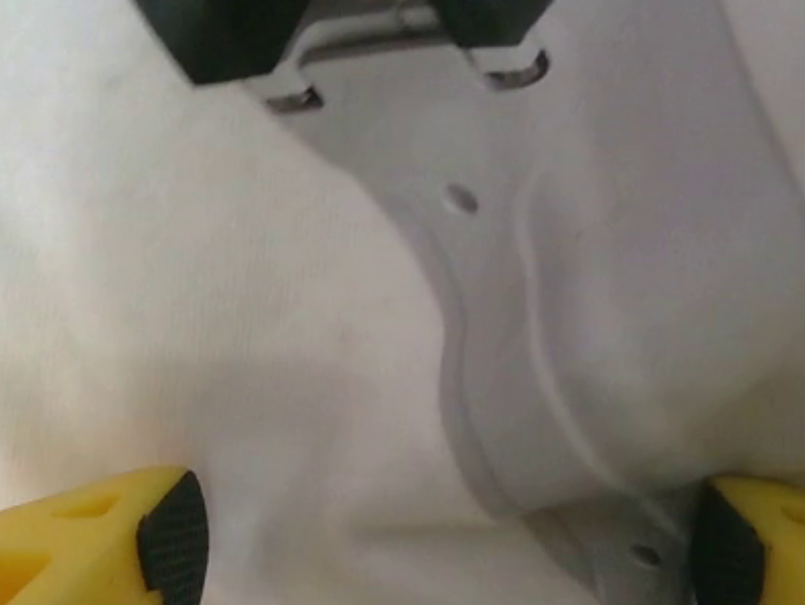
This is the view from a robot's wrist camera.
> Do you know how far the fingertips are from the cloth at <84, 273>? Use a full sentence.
Right now, the cloth at <84, 273> is 5.0 cm from the gripper tips.
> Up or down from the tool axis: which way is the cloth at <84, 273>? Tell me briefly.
Move the gripper up.
